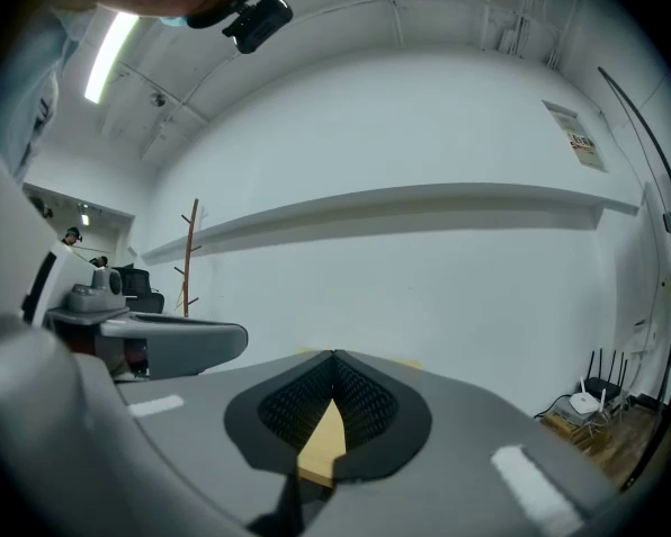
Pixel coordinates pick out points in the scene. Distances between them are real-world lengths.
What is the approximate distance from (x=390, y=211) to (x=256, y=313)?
98.6 centimetres

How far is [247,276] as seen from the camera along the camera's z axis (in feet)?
3.519

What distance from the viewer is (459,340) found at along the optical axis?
609mm

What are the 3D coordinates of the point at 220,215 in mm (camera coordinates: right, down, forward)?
(-814, -373, 1035)

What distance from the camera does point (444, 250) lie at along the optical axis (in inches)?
26.96

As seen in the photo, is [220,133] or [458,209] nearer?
[458,209]

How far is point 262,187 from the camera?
91.0 centimetres

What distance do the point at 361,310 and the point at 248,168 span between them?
1.174 m

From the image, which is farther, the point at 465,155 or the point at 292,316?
the point at 292,316

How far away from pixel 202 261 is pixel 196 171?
1026mm

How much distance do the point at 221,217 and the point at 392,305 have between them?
1208mm

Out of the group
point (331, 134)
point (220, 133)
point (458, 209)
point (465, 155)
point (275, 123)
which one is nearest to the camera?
point (465, 155)

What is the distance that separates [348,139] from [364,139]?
0.086 metres

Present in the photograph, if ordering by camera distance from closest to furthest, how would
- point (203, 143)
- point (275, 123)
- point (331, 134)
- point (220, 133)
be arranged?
point (331, 134) < point (275, 123) < point (220, 133) < point (203, 143)

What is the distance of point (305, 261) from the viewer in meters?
0.923

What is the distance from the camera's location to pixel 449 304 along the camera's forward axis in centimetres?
64.8

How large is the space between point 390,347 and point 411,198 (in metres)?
0.697

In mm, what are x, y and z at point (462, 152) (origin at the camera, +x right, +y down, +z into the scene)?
(552, -503, 551)

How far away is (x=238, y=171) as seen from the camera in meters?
1.043

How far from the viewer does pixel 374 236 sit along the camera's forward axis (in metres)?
0.806

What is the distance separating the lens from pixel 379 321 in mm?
746

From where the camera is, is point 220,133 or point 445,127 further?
point 220,133

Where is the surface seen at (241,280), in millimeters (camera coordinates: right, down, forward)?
(-650, 87, 1087)
